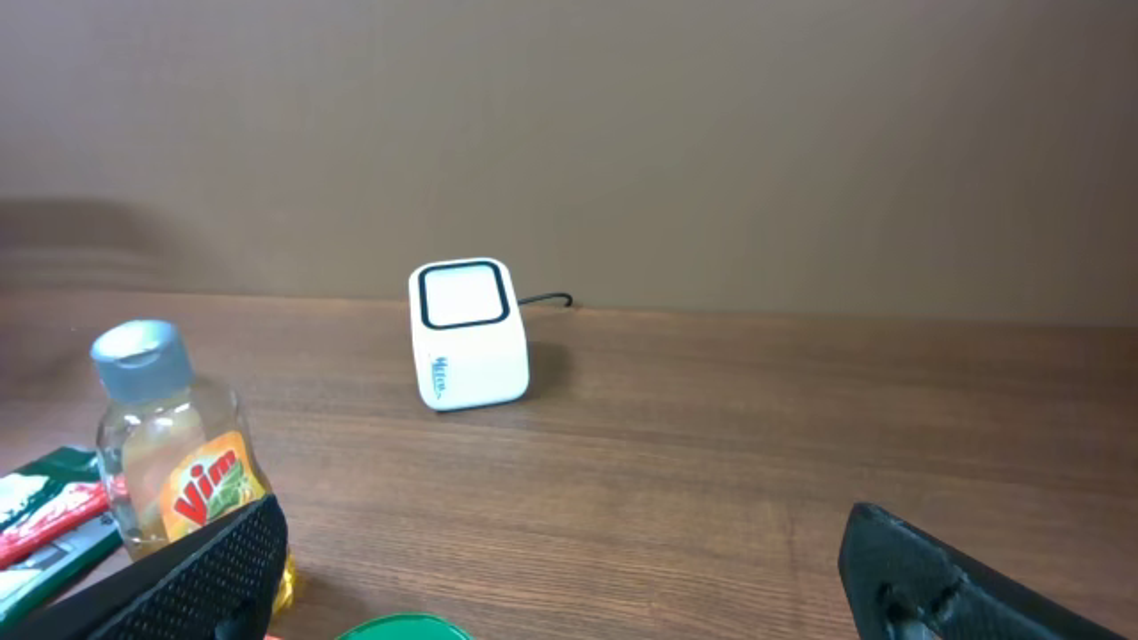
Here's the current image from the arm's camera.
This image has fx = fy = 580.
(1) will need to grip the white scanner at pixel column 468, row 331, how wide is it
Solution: 0.087 metres
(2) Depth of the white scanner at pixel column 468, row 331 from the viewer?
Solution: 0.468 metres
